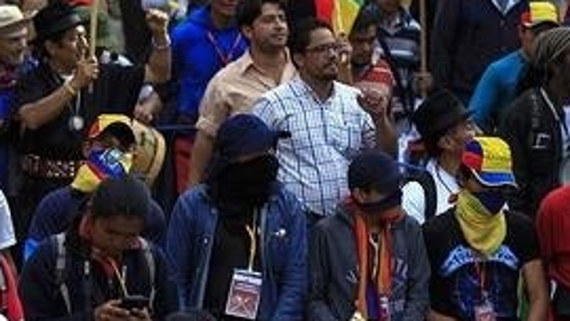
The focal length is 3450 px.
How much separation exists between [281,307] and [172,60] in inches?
144

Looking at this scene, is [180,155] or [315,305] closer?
[315,305]

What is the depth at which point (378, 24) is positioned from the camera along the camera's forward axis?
16.2m

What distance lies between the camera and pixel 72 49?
14665 millimetres

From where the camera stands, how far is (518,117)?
14.4m

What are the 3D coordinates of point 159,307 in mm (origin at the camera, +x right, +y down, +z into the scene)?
(-422, 494, 11597)

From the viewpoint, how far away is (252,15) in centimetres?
1476

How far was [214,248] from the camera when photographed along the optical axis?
12494mm

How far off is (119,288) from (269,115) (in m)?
2.32

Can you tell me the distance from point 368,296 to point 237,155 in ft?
2.29

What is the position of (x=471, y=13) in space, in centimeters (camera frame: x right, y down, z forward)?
(91, -72, 1688)

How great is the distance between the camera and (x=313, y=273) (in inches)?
491

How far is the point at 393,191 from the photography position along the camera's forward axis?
12377 mm

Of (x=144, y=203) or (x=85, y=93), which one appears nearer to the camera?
(x=144, y=203)

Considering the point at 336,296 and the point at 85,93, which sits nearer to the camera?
the point at 336,296

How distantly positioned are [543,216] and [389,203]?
30.4 inches

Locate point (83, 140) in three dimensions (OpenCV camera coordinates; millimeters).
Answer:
(-847, -84, 14481)

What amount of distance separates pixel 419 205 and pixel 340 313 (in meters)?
1.24

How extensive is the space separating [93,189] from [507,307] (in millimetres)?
1626

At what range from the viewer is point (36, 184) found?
1458cm

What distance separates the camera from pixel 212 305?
12468 millimetres
